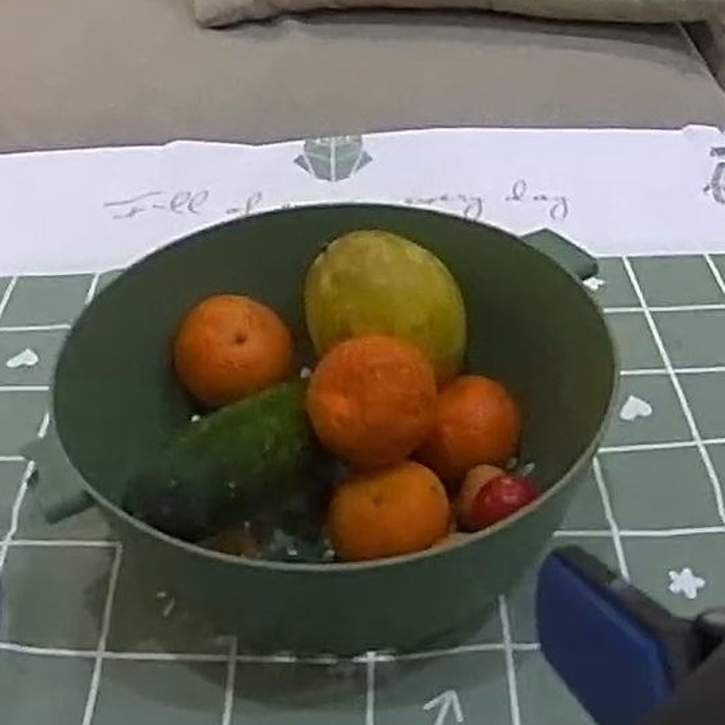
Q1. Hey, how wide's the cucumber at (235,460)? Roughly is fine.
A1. 3 centimetres

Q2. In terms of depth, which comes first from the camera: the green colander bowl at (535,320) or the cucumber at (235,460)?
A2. the cucumber

